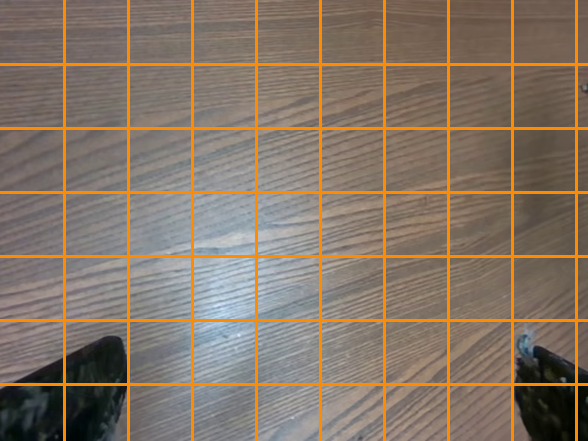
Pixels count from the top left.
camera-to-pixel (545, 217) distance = 460 mm
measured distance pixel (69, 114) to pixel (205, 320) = 204 mm
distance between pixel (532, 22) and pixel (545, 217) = 308 mm
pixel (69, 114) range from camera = 344 mm
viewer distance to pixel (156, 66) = 376 mm
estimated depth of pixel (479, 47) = 508 mm
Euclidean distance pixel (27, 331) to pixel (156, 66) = 242 mm
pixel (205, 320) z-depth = 329 mm
